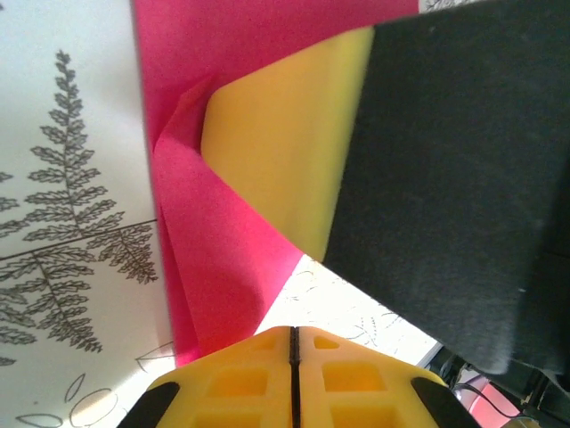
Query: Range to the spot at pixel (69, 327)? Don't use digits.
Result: Seventy-two millimetres.
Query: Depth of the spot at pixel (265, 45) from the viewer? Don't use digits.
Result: Eighty-two millimetres.
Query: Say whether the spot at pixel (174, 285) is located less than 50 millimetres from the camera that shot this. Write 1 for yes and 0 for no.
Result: 0
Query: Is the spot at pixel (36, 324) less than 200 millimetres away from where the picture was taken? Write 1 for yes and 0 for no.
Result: 1
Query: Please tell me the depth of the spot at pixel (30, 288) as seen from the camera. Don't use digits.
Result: Sixty-five millimetres.
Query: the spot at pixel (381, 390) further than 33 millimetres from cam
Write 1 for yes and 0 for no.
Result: 1
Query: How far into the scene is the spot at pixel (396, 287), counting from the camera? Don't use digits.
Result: Forty-nine millimetres.
